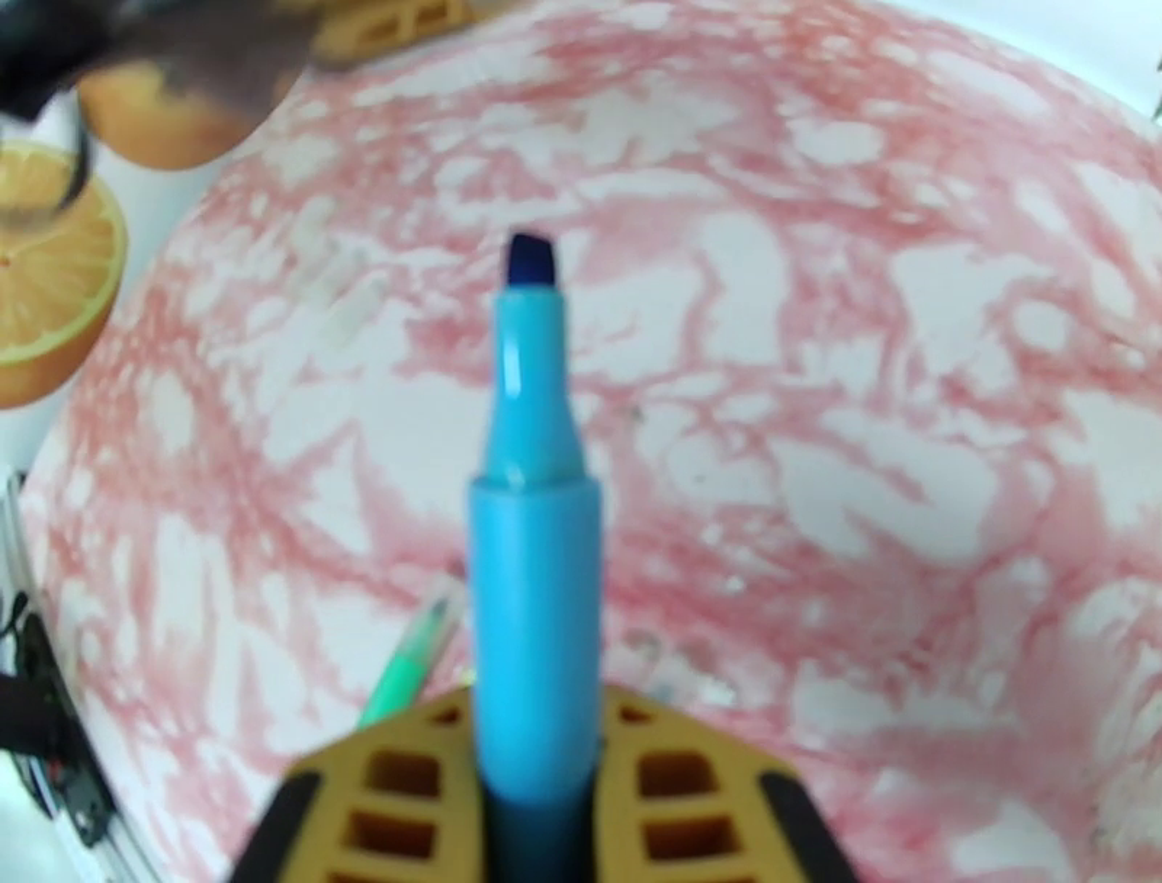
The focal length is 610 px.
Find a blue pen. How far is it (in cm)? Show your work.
Location: (535, 501)
Opposite edges: (469, 558), (600, 558)
Size in pixels = 600 − 469 = 131 px
Physical size ≈ 1.3 cm
Depth = focal length × physical size / size in pixels = 610 × 1.3 / 131 = 6.1 cm
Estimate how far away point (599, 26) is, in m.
0.35
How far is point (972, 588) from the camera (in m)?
0.16
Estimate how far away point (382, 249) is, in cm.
32.1
